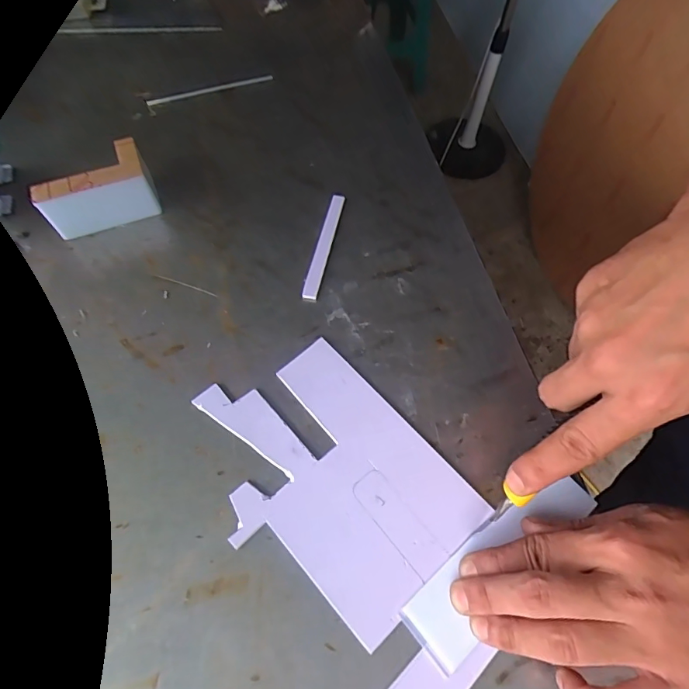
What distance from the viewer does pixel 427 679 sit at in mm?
234

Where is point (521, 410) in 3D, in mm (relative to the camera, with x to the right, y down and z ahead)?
(122, 45, 305)

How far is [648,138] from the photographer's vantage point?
3.133 feet

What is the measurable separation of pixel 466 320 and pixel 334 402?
0.119 meters

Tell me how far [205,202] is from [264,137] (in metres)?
0.101

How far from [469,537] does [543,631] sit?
61 millimetres

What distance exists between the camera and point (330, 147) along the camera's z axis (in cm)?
41.9

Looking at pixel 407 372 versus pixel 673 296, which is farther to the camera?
pixel 407 372

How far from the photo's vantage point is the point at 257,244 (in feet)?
1.212

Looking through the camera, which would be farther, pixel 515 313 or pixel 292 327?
pixel 515 313

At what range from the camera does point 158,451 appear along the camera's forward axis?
291mm

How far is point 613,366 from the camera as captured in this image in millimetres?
197

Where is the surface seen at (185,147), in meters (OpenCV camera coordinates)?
(-0.155, -0.193, 0.430)

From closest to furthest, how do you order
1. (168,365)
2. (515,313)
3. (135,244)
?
1. (168,365)
2. (135,244)
3. (515,313)

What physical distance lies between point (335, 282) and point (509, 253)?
1101 mm

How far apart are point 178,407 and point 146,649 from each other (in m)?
0.139

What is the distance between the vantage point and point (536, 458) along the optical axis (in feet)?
0.745

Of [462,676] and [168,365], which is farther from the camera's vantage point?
[168,365]

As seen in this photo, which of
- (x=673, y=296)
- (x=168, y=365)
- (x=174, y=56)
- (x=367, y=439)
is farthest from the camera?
(x=174, y=56)

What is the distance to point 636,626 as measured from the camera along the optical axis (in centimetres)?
20.0

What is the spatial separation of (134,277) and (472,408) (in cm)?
28.1

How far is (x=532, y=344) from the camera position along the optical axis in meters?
1.207

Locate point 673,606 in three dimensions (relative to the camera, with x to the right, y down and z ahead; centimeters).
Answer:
(14.8, 11.8, 19.9)
